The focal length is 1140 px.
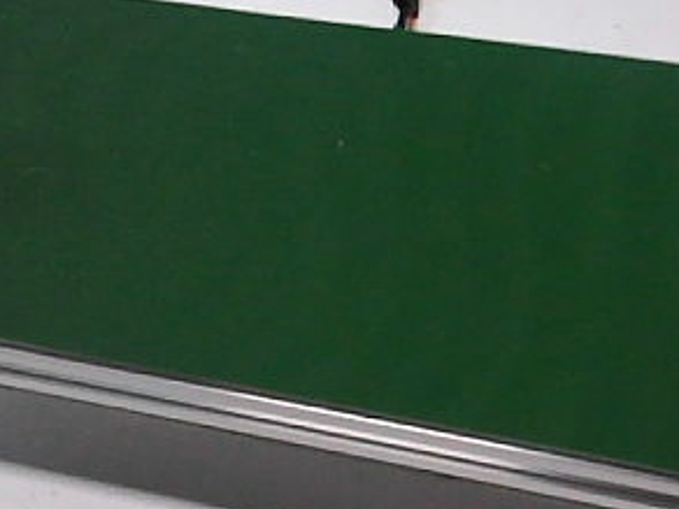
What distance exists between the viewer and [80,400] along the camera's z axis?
32.7cm

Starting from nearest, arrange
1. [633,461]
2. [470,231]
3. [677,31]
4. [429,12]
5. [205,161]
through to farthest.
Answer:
[633,461], [470,231], [205,161], [677,31], [429,12]

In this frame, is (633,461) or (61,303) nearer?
(633,461)

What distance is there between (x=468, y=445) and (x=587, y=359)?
0.039 meters

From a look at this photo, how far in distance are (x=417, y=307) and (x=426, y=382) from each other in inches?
0.97

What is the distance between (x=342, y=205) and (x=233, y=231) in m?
0.033

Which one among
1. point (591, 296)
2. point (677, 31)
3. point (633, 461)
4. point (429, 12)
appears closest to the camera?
point (633, 461)

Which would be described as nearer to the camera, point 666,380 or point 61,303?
point 666,380

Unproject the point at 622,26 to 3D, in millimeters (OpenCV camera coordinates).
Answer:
(119, -96, 480)

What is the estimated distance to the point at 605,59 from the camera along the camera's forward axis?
36.3cm

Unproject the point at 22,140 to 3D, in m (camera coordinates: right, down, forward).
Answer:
(-0.100, -0.036, 0.379)

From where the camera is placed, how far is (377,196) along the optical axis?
340 millimetres

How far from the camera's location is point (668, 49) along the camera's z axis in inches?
18.35

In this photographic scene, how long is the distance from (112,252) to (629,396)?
15.4 centimetres

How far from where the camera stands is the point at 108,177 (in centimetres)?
36.2

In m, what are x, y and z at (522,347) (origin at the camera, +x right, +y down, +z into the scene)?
(0.048, 0.024, 0.297)

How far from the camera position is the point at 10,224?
35.5 centimetres

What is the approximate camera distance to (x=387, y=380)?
0.974ft

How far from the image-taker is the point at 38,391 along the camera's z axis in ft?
1.086

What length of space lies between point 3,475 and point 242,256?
118 millimetres

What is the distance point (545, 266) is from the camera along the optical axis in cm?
31.3

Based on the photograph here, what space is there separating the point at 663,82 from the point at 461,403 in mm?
132

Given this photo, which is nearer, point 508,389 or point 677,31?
point 508,389
